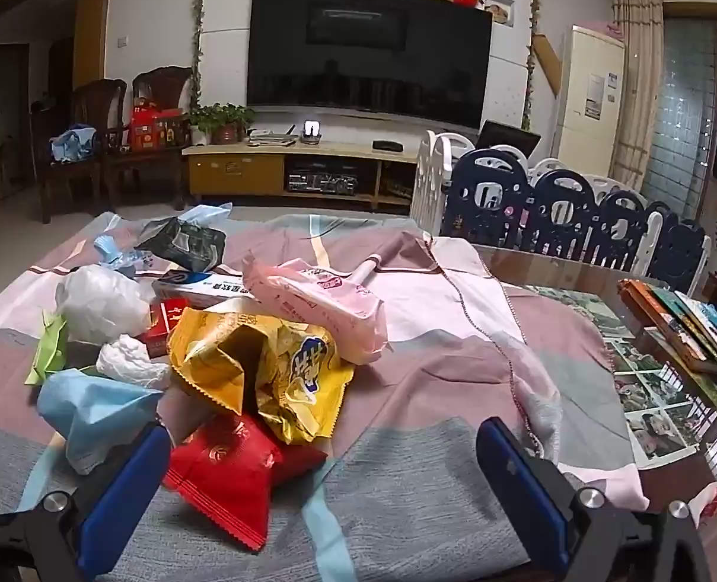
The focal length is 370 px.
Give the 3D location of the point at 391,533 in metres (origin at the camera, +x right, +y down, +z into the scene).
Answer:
(0.020, 0.123, 0.157)

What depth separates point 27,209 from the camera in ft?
7.25

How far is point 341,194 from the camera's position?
2234 millimetres

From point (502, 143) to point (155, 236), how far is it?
260.0 centimetres

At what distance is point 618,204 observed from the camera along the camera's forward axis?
4.512 ft

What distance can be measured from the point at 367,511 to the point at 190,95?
2.81 metres

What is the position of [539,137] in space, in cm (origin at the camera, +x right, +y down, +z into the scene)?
(135.2, -115.1, 230.3)

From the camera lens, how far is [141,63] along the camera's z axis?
2.01 meters

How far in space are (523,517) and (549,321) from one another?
1.276 ft

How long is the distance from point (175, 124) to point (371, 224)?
2053 millimetres

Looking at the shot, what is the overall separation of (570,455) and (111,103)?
317.0cm

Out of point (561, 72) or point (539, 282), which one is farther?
point (561, 72)

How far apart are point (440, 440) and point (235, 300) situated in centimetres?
20.7

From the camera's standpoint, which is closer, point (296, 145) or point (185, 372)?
point (185, 372)

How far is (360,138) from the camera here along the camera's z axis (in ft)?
7.95

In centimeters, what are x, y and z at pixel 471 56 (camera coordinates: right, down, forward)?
(83.0, -167.5, 212.0)

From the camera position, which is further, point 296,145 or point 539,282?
point 296,145

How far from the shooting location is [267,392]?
0.603 feet

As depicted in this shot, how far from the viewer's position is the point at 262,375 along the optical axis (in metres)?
0.18

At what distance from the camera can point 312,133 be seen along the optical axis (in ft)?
7.29

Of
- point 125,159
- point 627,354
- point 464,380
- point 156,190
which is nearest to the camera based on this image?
point 464,380

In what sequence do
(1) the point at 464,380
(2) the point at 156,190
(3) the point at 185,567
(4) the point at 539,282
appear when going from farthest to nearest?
(2) the point at 156,190, (4) the point at 539,282, (1) the point at 464,380, (3) the point at 185,567

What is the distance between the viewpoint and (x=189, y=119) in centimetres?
200.0
